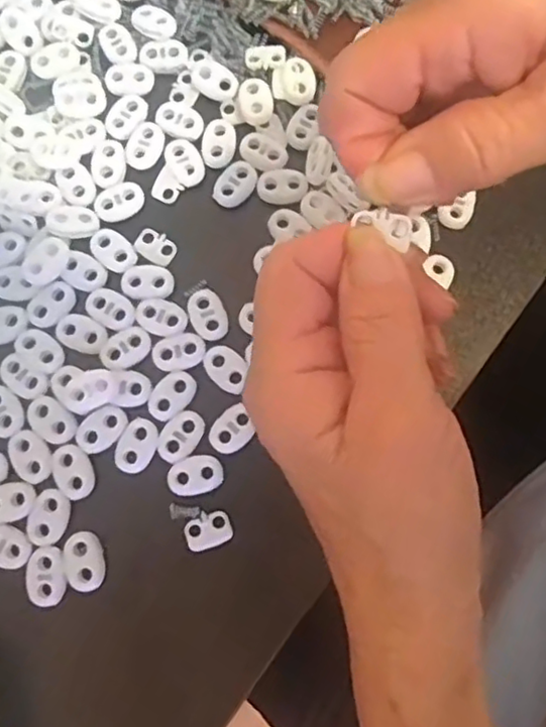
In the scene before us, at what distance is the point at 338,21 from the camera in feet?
0.960

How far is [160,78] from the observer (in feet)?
0.984

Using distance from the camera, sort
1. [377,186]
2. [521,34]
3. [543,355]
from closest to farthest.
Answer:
[521,34]
[377,186]
[543,355]

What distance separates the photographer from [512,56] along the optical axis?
0.164 meters

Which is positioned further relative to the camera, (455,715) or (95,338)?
(95,338)

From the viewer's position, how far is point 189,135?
29.0 cm

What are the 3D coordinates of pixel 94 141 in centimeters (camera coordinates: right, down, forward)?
(-8.2, -10.2, 29.0)

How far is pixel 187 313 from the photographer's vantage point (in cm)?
27.8

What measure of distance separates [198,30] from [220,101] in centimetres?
4.0

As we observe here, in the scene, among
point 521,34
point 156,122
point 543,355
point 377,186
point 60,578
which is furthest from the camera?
point 543,355

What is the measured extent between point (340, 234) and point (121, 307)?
0.123 m

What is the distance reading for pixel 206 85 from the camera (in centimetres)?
29.3

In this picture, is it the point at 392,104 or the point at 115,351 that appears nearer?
the point at 392,104

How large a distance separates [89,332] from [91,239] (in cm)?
4.2

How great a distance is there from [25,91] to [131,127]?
56 mm

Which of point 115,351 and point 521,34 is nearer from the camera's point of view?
point 521,34

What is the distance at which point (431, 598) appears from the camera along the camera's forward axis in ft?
0.581

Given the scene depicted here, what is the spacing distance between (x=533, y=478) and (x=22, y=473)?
0.291 m

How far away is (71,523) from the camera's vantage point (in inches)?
10.54

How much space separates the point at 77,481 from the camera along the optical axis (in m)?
0.269

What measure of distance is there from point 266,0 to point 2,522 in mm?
258

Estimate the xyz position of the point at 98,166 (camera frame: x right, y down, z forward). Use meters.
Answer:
(-0.080, -0.090, 0.289)

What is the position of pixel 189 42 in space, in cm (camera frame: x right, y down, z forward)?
(-4.0, -15.4, 30.0)
